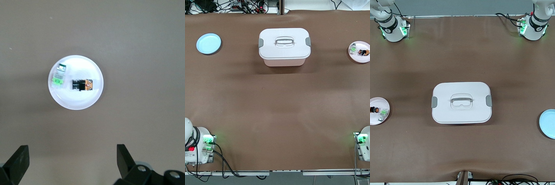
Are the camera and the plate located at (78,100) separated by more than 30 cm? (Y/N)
Y
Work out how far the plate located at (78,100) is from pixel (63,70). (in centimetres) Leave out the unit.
11.9
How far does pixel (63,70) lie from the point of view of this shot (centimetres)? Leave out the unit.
48.0
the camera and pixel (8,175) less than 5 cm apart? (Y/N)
N
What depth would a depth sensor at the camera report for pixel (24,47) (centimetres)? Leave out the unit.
48.0
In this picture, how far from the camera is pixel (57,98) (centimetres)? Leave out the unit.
51.4
